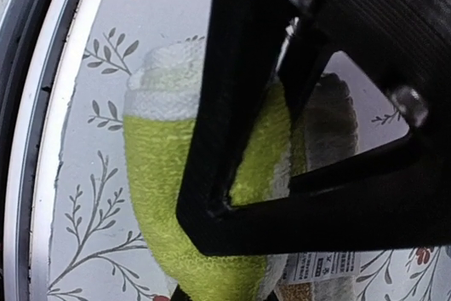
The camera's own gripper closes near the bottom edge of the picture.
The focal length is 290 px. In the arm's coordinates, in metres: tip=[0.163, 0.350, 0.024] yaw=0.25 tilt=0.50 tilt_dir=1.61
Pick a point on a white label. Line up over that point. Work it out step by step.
White label: at (306, 268)
Going straight down, the gripper lands at: (223, 287)
Error right in the image ≈ 0.030 m
Error up in the image ≈ 0.005 m
Image right, in the arm's axes = (cos(yaw), sin(yaw)) = (cos(0.25), sin(0.25)) = (0.969, 0.247)
Image up, in the arm's axes = (-sin(yaw), cos(yaw)) = (-0.247, 0.969)
Move = error right · image right + error up · image up = 0.030 · (0.969, 0.247) + 0.005 · (-0.247, 0.969) = (0.028, 0.012) m
New position = tip + move = (0.163, 0.350) + (0.028, 0.012) = (0.191, 0.362) m
Distance to move = √(0.028² + 0.012²) = 0.030 m
Lined up to begin with (within 0.02 m)? 0.030 ≥ 0.02, so no
